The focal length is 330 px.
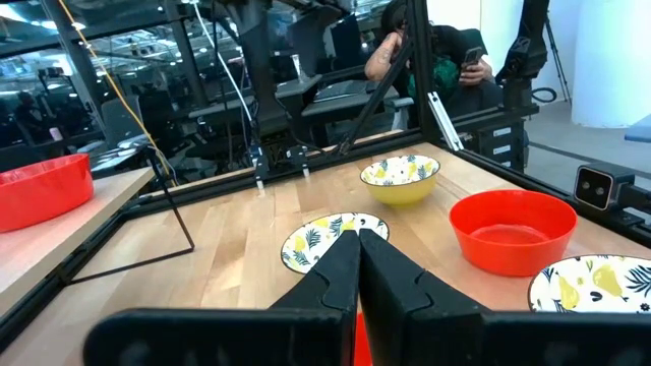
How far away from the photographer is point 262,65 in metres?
0.630

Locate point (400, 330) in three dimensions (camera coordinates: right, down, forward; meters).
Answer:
(0.014, 0.027, 0.062)

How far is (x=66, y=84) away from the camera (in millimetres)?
3104

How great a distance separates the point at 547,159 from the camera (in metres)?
2.545

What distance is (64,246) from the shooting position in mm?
263

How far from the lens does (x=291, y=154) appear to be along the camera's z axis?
78.1 centimetres

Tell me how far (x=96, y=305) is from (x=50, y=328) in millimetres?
51

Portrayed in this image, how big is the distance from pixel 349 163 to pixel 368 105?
139 millimetres

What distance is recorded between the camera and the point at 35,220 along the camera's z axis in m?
0.321

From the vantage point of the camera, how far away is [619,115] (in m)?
2.753

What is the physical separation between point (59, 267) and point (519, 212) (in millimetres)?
693

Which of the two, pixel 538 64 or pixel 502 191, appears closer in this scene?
pixel 502 191

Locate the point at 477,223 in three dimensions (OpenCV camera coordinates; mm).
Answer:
(183, 45, 402)

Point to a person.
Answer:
(383,60)

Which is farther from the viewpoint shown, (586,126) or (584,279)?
(586,126)

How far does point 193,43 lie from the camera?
1405mm

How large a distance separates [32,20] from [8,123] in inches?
37.78

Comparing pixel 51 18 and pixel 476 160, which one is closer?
pixel 476 160
